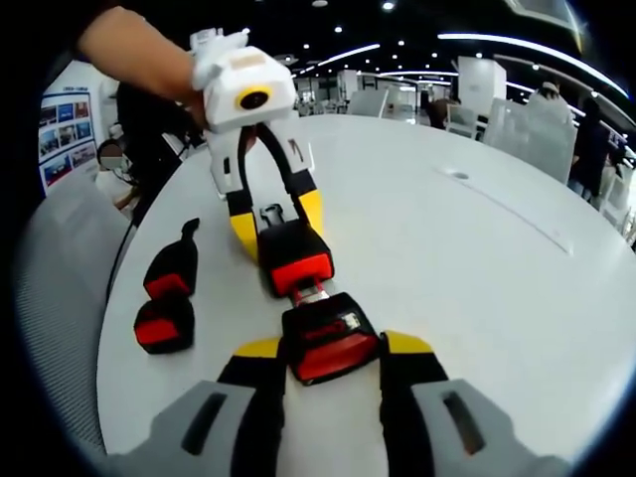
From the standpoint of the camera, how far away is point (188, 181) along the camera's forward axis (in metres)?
0.45

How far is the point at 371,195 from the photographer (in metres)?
0.28

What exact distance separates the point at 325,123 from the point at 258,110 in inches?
38.67

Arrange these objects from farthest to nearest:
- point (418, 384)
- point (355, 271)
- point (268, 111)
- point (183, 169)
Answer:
point (183, 169) > point (355, 271) > point (268, 111) > point (418, 384)

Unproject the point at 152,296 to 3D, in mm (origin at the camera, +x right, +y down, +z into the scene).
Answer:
(-155, 47, 137)

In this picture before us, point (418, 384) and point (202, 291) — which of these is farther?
point (202, 291)

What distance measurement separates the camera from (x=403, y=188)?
0.949 feet

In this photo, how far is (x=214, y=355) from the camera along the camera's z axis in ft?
0.39

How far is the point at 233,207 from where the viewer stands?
0.17 metres

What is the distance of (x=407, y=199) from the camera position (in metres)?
0.26

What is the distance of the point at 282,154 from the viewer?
0.17 metres

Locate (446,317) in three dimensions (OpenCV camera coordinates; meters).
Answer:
(0.088, 0.053, 0.127)

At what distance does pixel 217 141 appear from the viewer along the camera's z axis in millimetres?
142

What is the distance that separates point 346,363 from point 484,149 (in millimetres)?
847

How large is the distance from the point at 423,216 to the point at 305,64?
6862 mm

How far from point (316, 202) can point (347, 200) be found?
90 millimetres

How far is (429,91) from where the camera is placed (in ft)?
13.93

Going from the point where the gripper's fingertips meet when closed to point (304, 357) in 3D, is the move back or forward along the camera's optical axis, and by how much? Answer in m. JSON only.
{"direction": "back", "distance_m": 0.031}

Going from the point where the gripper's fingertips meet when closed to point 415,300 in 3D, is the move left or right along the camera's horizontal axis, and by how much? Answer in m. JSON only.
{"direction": "right", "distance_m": 0.064}

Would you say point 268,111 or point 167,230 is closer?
point 268,111

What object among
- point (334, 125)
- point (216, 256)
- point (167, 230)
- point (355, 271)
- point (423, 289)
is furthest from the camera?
point (334, 125)

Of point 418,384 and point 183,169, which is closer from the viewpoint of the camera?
point 418,384

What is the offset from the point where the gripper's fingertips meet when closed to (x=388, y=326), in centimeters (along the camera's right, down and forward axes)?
(3.9, -0.6, 0.5)

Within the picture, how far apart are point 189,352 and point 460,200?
361 mm

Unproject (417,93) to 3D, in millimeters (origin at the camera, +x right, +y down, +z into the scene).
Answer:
(2698, -4356, 4513)

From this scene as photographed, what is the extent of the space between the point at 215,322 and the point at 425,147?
2.002ft

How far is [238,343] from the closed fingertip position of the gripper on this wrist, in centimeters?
6.4
